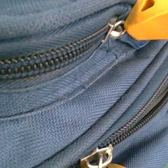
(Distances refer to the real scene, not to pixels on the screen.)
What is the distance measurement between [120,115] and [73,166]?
29 millimetres

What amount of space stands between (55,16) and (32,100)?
0.094ft

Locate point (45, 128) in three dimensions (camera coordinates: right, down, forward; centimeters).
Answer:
(-1.3, 1.6, 7.4)

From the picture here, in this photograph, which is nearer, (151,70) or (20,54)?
(20,54)

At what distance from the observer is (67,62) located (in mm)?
76

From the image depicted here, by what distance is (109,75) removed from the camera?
0.089 metres

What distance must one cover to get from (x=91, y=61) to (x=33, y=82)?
24 millimetres

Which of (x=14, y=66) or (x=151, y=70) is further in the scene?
(x=151, y=70)

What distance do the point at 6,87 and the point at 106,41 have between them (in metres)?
0.041

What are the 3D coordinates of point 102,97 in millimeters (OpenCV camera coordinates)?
(8, 6, 85)

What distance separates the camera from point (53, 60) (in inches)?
2.88

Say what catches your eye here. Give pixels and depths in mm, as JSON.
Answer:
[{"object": "metal slider", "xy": [99, 159], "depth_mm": 83}]

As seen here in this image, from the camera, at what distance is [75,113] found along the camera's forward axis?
79mm

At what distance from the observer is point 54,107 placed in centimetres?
7.6

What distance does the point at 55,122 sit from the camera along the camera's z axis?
0.076 m

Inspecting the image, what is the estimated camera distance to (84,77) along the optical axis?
0.082 m

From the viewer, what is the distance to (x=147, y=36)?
3.10 inches
